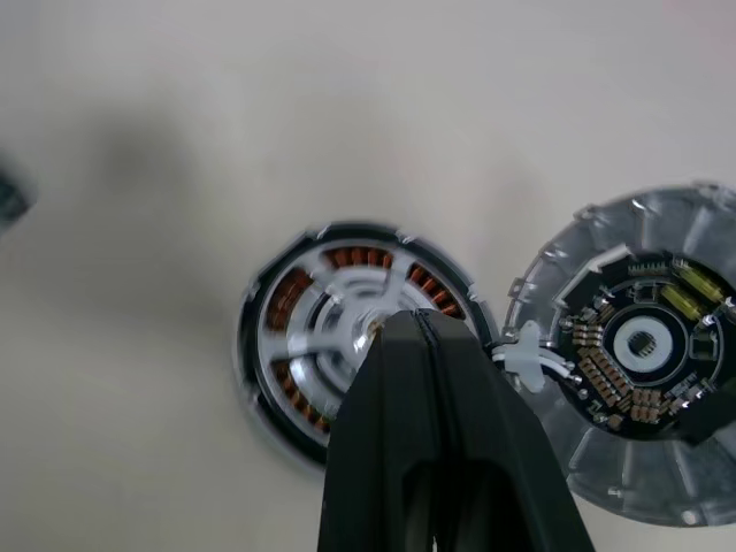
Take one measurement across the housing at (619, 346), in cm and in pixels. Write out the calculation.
True span ≈ 8.9 cm
Edge pixels: (619, 199), (619, 514)
Span in the image = 514 - 199 = 315 px
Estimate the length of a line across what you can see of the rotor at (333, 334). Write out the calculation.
True span ≈ 8.8 cm
Edge pixels: (245, 403), (442, 251)
Span in the image = sqrt((442 - 245)^2 + (403 - 251)^2) = 249 px
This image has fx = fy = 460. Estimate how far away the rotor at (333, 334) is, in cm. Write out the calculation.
Depth = focal length * true span / span in the image = 460 * 8.8 / 249 = 16.3 cm
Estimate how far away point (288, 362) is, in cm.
14.5
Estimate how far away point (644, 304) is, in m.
0.131
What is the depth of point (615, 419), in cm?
12.8
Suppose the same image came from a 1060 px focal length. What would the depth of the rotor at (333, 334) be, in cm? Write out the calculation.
Depth = focal length * true span / span in the image = 1060 * 8.8 / 249 = 37.5 cm
